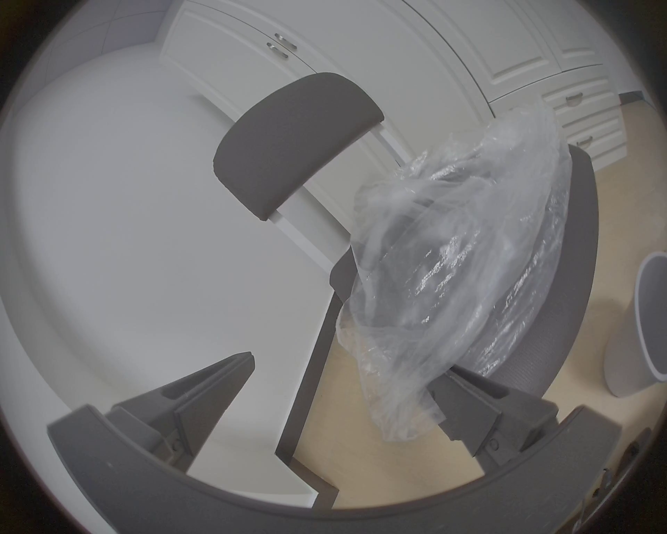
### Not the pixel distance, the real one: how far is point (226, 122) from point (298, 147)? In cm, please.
~100.2 centimetres

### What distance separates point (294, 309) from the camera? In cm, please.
80.2 centimetres, roughly.

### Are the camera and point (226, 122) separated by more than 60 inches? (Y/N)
N

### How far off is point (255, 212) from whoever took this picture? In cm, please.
Looks like 32.7 centimetres.

